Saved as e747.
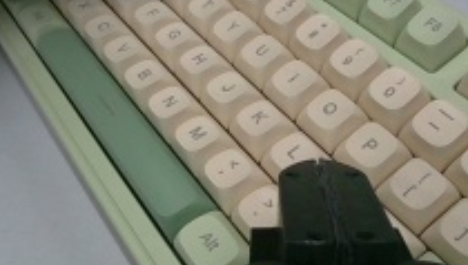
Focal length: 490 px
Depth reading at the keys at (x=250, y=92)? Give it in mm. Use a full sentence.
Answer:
The keys at (x=250, y=92) lie at roughly 170 millimeters from the camera.
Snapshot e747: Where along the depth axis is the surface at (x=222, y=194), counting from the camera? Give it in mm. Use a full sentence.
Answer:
Along the camera's viewing axis, the surface at (x=222, y=194) is 148 millimeters out.
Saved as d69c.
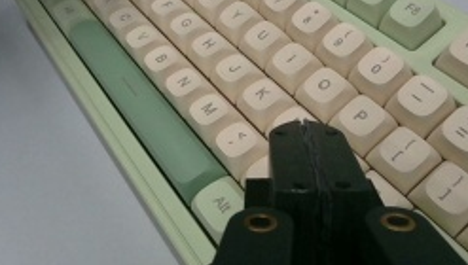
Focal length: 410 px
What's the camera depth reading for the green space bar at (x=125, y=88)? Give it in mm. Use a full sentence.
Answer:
The green space bar at (x=125, y=88) lies at roughly 177 millimeters from the camera.
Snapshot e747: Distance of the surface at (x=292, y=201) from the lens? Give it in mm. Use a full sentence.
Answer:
The camera is separated from the surface at (x=292, y=201) by 88 millimeters.
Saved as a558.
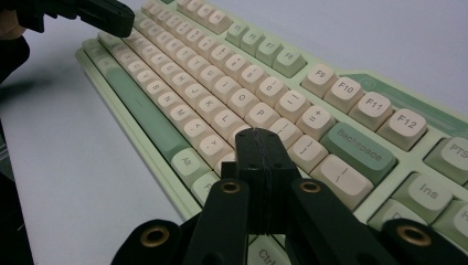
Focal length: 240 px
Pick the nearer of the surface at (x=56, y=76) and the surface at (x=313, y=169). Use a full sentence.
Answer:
In the comparison between the surface at (x=56, y=76) and the surface at (x=313, y=169), the closer to the camera is the surface at (x=313, y=169).
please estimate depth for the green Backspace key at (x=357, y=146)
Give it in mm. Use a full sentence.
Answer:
The green Backspace key at (x=357, y=146) lies at roughly 128 millimeters from the camera.
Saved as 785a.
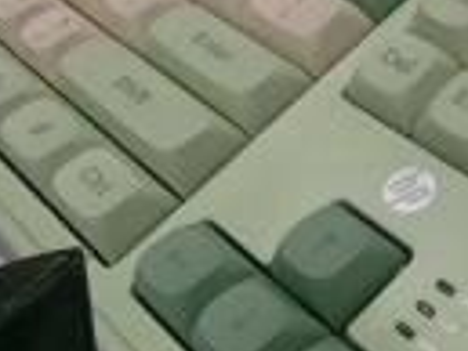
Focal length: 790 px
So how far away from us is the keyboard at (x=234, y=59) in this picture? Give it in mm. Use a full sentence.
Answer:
The distance between the lens and the keyboard at (x=234, y=59) is 171 millimeters.
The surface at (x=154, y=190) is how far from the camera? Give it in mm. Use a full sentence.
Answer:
The distance from the camera to the surface at (x=154, y=190) is 160 millimeters.
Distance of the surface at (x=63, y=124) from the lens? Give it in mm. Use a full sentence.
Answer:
From where the picture was taken, the surface at (x=63, y=124) is about 178 millimeters away.
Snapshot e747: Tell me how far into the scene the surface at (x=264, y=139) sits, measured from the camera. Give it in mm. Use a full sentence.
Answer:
Measured from the camera, the surface at (x=264, y=139) is 157 millimeters away.
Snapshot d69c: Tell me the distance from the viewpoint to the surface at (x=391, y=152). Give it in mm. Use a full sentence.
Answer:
The surface at (x=391, y=152) has a depth from the camera of 131 millimeters.
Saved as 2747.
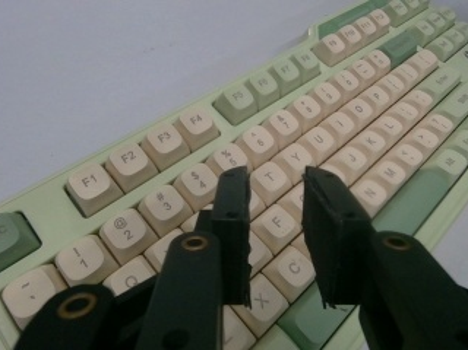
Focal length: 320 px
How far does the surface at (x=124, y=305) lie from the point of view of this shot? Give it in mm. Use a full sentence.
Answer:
From the lens, the surface at (x=124, y=305) is about 68 millimeters away.
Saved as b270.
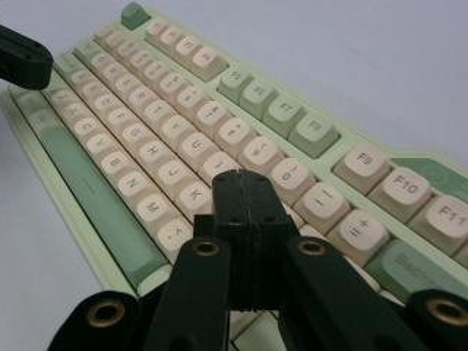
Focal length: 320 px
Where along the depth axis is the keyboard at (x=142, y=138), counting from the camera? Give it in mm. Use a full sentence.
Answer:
The camera is separated from the keyboard at (x=142, y=138) by 174 millimeters.
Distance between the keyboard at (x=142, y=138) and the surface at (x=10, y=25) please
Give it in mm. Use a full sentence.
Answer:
distance from the keyboard at (x=142, y=138) to the surface at (x=10, y=25) is roughly 288 millimeters
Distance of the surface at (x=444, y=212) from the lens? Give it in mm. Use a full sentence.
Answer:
From the lens, the surface at (x=444, y=212) is about 126 millimeters away.
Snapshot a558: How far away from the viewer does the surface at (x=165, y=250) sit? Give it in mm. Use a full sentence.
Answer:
The distance between the lens and the surface at (x=165, y=250) is 50 millimeters.
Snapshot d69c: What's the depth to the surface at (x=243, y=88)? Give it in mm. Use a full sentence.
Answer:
The range from the camera to the surface at (x=243, y=88) is 162 millimeters.
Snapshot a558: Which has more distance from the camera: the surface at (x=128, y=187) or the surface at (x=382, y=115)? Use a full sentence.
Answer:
Given the surface at (x=382, y=115) and the surface at (x=128, y=187), the farther one from the lens is the surface at (x=128, y=187).
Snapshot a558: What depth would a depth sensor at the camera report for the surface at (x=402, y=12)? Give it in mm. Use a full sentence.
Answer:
The distance between the camera and the surface at (x=402, y=12) comes out to 236 millimeters.
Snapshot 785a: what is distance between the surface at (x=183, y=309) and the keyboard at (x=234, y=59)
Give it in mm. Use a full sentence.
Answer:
The Euclidean distance from the surface at (x=183, y=309) to the keyboard at (x=234, y=59) measures 58 millimeters.
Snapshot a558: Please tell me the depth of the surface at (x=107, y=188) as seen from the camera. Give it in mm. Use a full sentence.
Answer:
Measured from the camera, the surface at (x=107, y=188) is 179 millimeters away.
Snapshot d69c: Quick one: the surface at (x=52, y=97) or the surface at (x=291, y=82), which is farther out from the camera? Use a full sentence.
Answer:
Measured from the camera, the farther of the surface at (x=291, y=82) and the surface at (x=52, y=97) is the surface at (x=52, y=97).
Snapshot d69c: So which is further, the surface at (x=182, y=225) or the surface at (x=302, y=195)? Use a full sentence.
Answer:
When the surface at (x=182, y=225) and the surface at (x=302, y=195) are compared by camera distance, the farther is the surface at (x=182, y=225).
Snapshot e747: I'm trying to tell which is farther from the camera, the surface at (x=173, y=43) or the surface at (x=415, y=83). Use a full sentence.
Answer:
Seen from the camera, of the surface at (x=173, y=43) and the surface at (x=415, y=83) the further one is the surface at (x=173, y=43).
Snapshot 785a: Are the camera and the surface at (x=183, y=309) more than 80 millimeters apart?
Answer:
yes
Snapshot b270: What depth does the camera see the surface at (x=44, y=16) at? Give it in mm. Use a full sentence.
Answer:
From the lens, the surface at (x=44, y=16) is about 334 millimeters away.
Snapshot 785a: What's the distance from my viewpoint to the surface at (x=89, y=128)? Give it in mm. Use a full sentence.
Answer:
The depth of the surface at (x=89, y=128) is 177 millimeters.
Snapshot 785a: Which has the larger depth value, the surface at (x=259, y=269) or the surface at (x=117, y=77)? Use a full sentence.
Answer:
In terms of distance to the camera, between the surface at (x=259, y=269) and the surface at (x=117, y=77) the larger belongs to the surface at (x=117, y=77).
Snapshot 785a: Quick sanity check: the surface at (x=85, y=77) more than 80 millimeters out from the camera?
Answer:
yes
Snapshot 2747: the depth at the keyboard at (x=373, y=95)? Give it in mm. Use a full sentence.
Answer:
The photo places the keyboard at (x=373, y=95) at a depth of 193 millimeters.
